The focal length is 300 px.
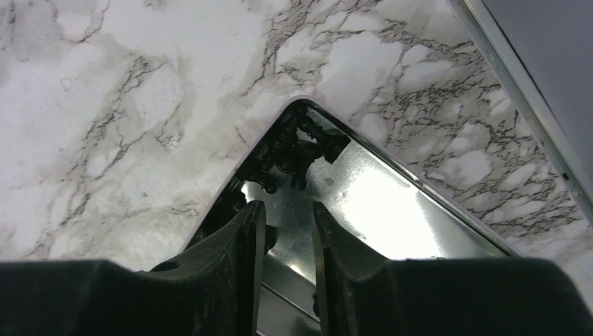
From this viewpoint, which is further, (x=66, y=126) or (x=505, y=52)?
(x=505, y=52)

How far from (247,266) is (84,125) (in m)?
0.17

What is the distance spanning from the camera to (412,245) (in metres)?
0.20

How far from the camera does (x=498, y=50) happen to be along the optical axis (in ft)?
0.77

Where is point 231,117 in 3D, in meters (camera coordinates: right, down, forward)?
(-0.042, -0.033, 0.193)

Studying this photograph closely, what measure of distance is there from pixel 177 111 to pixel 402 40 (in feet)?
0.48

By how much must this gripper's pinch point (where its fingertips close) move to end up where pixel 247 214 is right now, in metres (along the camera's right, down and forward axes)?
(-0.015, -0.001, -0.027)

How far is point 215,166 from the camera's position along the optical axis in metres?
0.20

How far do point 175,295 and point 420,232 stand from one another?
18.5 cm

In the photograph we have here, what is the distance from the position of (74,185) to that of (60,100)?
5.6cm

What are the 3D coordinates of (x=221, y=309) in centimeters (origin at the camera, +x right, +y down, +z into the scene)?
(-1.7, 3.1, 6.8)

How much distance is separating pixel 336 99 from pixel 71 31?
0.559 ft

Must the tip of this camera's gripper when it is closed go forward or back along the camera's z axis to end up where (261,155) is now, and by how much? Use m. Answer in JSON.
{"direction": "forward", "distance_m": 0.037}

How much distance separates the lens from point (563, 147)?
0.24 metres

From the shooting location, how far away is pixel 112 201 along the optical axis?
0.20 meters

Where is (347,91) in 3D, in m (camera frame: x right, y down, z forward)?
(0.031, -0.049, 0.190)

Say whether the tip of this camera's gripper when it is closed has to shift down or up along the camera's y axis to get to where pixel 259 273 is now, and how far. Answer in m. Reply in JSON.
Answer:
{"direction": "down", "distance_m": 0.025}

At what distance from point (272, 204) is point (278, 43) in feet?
0.33

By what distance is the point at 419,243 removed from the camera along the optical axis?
0.20 m

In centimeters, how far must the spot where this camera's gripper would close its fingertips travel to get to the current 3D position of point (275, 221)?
5.4

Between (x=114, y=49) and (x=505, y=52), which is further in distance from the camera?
(x=505, y=52)

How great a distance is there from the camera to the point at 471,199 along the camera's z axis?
0.650 feet

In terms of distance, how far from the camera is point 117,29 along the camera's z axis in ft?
0.61

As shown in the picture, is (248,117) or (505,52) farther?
(505,52)

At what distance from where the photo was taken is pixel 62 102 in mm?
193
